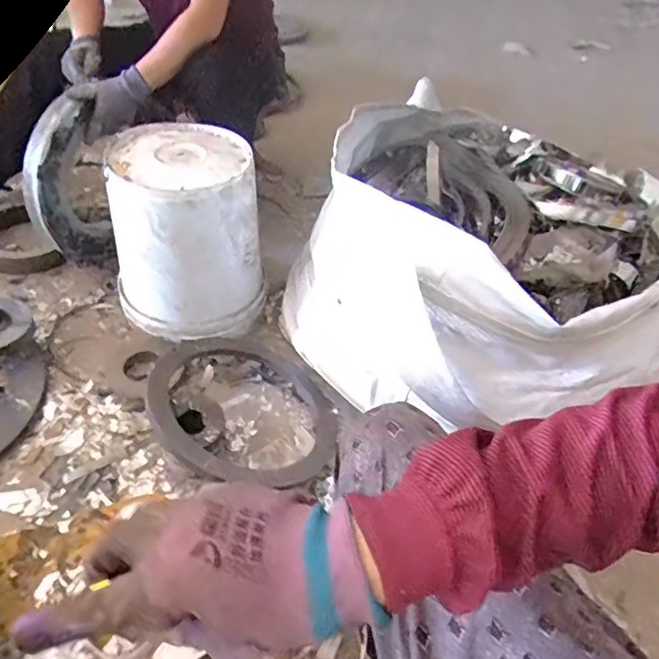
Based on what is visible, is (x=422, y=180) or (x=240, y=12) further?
(x=240, y=12)

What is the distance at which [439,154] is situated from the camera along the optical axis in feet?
3.236

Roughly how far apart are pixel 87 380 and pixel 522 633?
916mm

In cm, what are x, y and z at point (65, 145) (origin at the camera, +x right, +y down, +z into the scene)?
(-52.0, -36.3, 109.3)

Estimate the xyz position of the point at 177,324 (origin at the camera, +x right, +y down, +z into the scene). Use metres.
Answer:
(-0.307, -0.010, 1.122)

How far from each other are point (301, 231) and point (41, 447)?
83.8 centimetres

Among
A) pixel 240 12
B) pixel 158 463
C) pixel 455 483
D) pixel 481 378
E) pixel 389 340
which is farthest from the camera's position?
pixel 240 12

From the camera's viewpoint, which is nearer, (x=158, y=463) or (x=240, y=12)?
(x=158, y=463)

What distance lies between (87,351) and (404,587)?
1.045 m

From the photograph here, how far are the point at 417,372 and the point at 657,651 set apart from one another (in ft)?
2.045

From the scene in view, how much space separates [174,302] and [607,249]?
2.569 feet

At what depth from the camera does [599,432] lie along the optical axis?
0.308 metres

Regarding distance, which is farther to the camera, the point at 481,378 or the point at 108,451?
the point at 108,451

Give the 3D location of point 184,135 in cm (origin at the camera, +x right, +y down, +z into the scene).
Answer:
(-28.2, -37.6, 107.4)

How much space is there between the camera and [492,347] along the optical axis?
0.757 metres

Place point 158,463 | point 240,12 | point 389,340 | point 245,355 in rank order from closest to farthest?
1. point 389,340
2. point 158,463
3. point 245,355
4. point 240,12

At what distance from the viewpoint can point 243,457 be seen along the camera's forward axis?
3.311 feet

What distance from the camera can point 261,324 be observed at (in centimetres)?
125.6

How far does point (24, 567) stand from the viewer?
58.3 centimetres

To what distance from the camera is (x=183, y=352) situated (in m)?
1.040

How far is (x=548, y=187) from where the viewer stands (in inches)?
37.34

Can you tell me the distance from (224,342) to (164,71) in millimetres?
558

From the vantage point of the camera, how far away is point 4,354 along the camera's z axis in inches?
43.65
